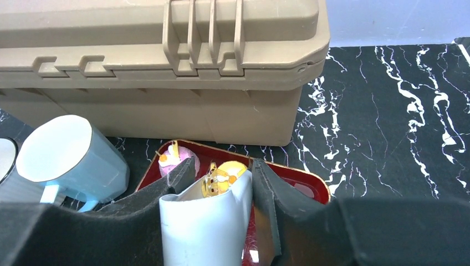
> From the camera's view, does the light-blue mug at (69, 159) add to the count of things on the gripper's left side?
Yes
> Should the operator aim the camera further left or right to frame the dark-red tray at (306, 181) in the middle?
Right
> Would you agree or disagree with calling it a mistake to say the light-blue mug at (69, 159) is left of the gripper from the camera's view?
Disagree
